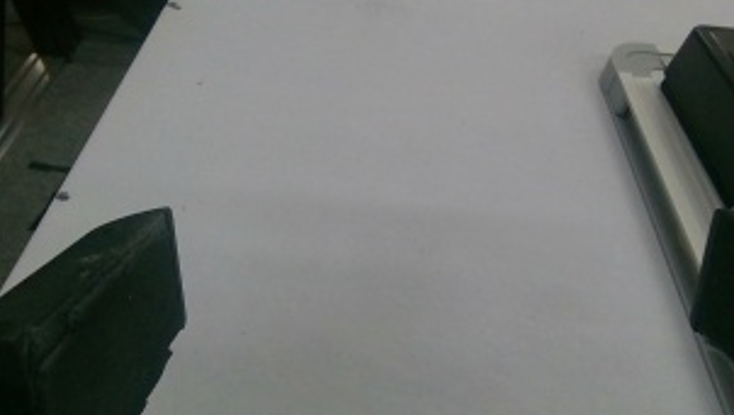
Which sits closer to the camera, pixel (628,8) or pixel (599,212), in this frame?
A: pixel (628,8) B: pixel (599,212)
B
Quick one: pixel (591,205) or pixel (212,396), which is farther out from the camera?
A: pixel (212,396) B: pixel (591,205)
B
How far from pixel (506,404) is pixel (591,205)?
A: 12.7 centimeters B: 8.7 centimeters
B
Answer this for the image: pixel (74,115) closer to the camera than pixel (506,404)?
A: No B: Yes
A
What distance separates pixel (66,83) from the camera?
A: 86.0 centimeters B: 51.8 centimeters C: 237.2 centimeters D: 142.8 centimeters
A
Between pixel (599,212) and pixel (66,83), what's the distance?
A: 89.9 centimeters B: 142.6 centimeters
A
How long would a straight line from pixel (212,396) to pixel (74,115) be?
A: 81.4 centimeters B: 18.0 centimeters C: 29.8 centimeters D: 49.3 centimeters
A
